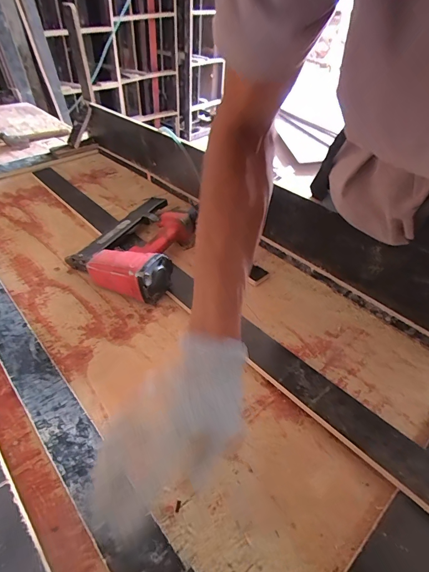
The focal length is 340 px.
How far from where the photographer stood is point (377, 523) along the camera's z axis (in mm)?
378

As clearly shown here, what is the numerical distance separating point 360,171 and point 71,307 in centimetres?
52.0

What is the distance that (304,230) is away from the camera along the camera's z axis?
0.685 meters

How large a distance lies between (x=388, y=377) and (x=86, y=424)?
457 mm

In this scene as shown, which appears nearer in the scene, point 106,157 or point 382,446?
point 382,446

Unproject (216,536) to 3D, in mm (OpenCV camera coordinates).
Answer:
(2, 276, 368)

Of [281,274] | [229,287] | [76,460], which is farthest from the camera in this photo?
[281,274]

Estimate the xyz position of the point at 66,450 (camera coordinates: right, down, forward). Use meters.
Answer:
(-0.183, 0.203, 0.407)

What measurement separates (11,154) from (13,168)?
0.476 ft

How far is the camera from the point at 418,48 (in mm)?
202

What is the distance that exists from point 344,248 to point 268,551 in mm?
488

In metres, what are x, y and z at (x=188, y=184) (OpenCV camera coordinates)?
(-0.071, -0.273, 0.931)

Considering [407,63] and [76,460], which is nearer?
[407,63]

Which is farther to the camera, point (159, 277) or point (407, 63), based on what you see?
point (159, 277)

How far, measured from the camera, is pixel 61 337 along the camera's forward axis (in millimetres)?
567

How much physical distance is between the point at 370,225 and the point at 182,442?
398 mm

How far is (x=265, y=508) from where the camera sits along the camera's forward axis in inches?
15.42

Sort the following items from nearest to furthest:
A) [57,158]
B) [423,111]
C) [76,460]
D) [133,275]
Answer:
[423,111]
[76,460]
[133,275]
[57,158]

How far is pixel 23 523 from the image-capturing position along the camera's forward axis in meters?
0.350

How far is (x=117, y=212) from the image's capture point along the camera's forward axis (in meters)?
0.901

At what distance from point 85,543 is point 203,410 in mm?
211

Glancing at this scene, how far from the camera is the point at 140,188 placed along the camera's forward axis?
40.42 inches

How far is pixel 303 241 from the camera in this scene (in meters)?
0.705
